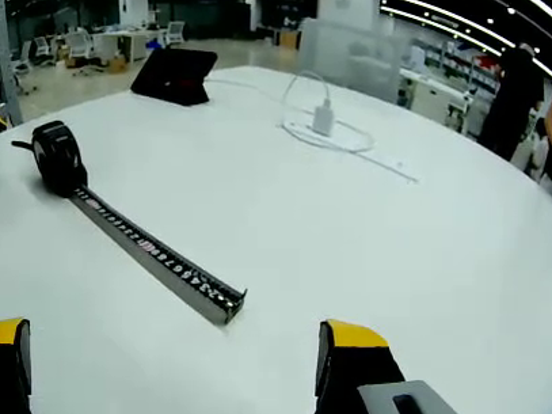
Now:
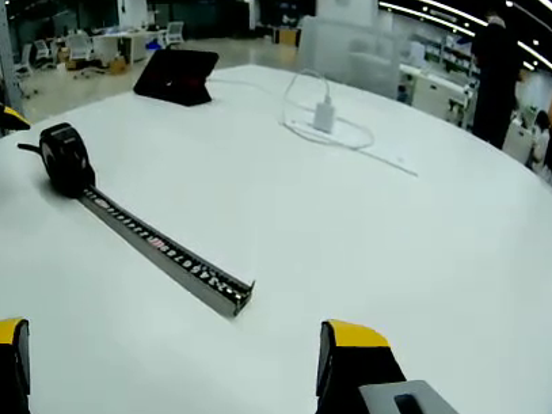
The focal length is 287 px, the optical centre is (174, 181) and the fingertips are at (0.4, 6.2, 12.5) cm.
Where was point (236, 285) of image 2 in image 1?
[228, 292]
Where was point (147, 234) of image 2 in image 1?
[137, 236]
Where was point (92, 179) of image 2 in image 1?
[85, 179]
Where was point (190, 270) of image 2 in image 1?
[181, 276]
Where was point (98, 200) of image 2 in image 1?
[89, 200]
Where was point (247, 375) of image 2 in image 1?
[238, 384]
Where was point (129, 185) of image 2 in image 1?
[121, 185]
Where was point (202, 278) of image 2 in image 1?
[193, 284]
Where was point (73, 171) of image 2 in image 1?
[65, 170]
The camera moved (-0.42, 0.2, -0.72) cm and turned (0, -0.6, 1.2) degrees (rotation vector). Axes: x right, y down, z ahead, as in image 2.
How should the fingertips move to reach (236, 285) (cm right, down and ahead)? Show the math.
Match in image 1: (228, 292)
Lens distortion: small
With the camera's turn undone = (228, 292) rotated by (0, 0.6, -1.2) degrees = (233, 291)
Disparity in y = 291 − 285 = 6 px, too small to triangulate
Estimated depth ≈ 21.6 cm
Right of the camera ≈ 5.0 cm
Down from the camera ≈ 8.4 cm
From the fingertips = (right, down, depth) − fingertips = (5.0, 8.4, 21.6) − (0.4, 6.2, 12.5) = (4.6, 2.2, 9.1) cm
Would closing now pinch that exact spot? no
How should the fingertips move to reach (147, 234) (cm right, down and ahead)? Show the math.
Match in image 1: (137, 236)
Lens distortion: small
With the camera's turn undone = (137, 236) rotated by (0, 0.6, -1.2) degrees = (141, 237)
Disparity in x = 141 − 147 = -6 px, too small to triangulate
Estimated depth ≈ 28.0 cm
Right of the camera = (x − centre x) × depth / focal length = (147 − 174) × 28.0 / 287 = -2.6 cm
Down from the camera = (y − centre y) × depth / focal length = (234 − 181) × 28.0 / 287 = 5.2 cm
From the fingertips = (right, down, depth) − fingertips = (-2.6, 5.2, 28.0) − (0.4, 6.2, 12.5) = (-3.0, -1.0, 15.5) cm
Would closing now pinch that exact spot? no
